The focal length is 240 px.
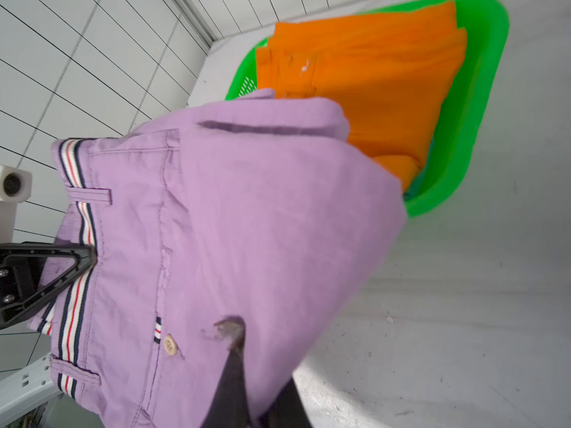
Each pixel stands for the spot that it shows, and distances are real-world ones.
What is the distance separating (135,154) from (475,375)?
1.246 feet

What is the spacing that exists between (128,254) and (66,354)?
0.121m

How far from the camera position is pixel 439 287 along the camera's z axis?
0.998ft

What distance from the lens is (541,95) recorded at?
32.3cm

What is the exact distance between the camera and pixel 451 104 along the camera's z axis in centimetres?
29.3

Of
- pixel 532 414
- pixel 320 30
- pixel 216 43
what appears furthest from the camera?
pixel 216 43

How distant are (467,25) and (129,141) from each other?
37.3 centimetres

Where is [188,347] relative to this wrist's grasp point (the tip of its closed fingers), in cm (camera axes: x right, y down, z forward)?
(-5.6, 3.5, 6.2)

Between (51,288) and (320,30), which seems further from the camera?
(320,30)

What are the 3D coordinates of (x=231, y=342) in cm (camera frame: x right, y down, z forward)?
(-2.5, 5.4, 10.6)

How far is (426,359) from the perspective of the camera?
0.289 meters

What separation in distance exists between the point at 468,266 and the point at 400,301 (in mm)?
83

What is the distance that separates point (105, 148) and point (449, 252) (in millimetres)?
382

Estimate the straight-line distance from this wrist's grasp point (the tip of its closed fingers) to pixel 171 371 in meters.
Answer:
0.114

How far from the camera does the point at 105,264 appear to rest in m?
0.199

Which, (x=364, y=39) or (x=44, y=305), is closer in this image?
(x=44, y=305)

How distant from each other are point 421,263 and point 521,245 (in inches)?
3.66

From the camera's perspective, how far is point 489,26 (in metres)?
0.271

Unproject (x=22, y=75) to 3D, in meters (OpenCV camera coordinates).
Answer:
(-0.543, -0.268, 0.434)

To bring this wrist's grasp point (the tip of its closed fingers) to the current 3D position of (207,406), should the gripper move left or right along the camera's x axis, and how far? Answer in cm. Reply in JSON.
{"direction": "left", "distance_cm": 3.6}

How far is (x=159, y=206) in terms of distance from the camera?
6.77 inches

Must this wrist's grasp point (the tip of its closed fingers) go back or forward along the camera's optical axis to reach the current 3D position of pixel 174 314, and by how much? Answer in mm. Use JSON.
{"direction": "forward", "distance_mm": 73}

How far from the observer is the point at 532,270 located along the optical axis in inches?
10.93

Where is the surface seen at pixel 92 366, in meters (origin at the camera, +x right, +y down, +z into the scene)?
(-0.176, 0.129, 0.199)

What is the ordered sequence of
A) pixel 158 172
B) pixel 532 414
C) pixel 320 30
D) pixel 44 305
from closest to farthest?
1. pixel 158 172
2. pixel 44 305
3. pixel 532 414
4. pixel 320 30

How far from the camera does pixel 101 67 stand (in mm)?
542
